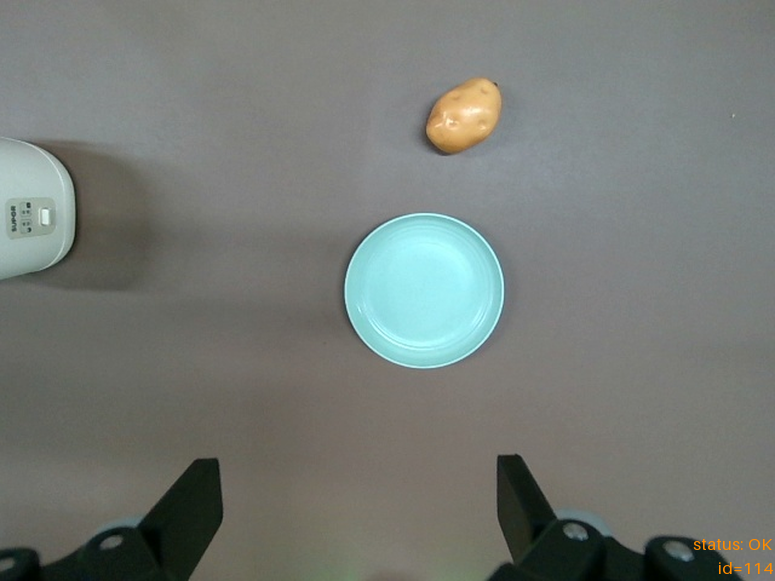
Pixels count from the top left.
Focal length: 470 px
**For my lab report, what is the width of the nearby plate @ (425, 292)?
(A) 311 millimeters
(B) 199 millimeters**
(B) 199 millimeters

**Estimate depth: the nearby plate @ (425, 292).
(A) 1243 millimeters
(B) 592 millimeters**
(B) 592 millimeters

